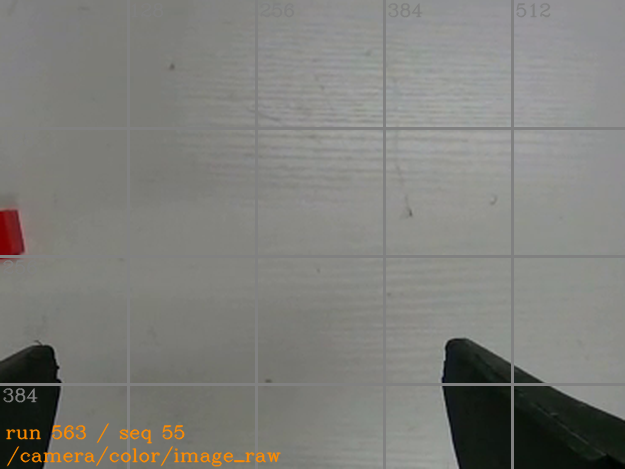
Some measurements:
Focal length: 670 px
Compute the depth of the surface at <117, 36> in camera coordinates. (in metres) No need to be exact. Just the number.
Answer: 0.29
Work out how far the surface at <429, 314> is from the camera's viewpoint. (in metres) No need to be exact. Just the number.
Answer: 0.31
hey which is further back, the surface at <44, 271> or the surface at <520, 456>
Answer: surface at <44, 271>
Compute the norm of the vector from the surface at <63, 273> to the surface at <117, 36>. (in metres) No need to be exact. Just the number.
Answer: 0.11
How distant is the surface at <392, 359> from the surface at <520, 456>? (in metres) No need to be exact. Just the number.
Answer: 0.20
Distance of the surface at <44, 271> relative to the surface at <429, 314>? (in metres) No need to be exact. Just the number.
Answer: 0.18
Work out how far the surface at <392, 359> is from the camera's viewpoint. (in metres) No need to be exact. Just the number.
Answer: 0.31
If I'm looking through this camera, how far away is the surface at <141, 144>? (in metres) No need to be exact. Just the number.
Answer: 0.30
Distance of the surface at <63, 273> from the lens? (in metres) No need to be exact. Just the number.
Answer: 0.30
